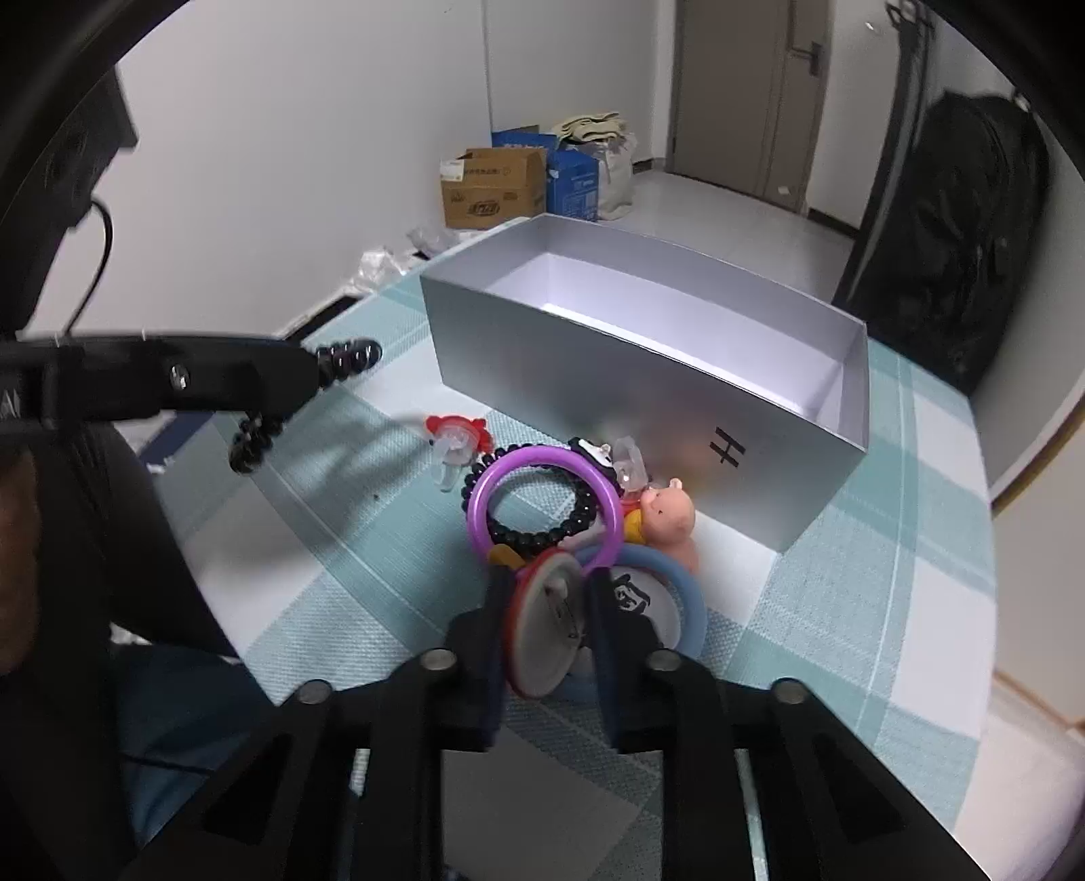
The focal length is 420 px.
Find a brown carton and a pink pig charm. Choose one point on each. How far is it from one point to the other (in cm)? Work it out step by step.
Brown carton: at (491, 185), depth: about 91.6 cm
Pink pig charm: at (668, 512), depth: about 13.5 cm
Offset in the image plane: about 79.5 cm
Depth offset = 91.6 - 13.5 = 78.1 cm
Distance = sqrt(offset in the image plane^2 + depth offset^2) = sqrt(79.5^2 + 78.1^2) = 111.4 cm
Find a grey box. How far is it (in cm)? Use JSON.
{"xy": [582, 329], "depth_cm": 13.0}
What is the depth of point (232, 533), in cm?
15.0
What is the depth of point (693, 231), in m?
1.363
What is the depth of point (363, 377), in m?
0.210
